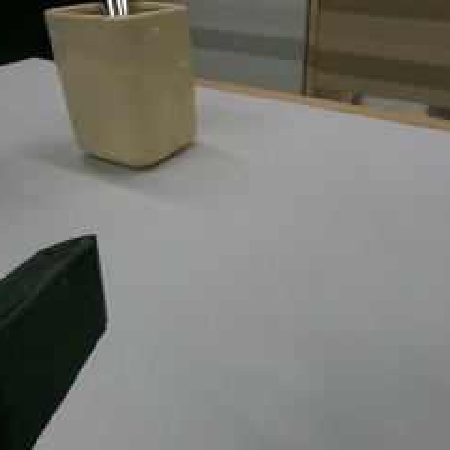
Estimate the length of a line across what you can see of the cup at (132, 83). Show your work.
Actual size ≈ 9.9 cm
Edges: (62, 91), (194, 77)
Size in pixels = √((194 − 62)² + (91 − 77)²) = 133 px
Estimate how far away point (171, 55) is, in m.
0.296
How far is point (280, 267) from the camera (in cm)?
22.6
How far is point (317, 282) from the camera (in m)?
0.215
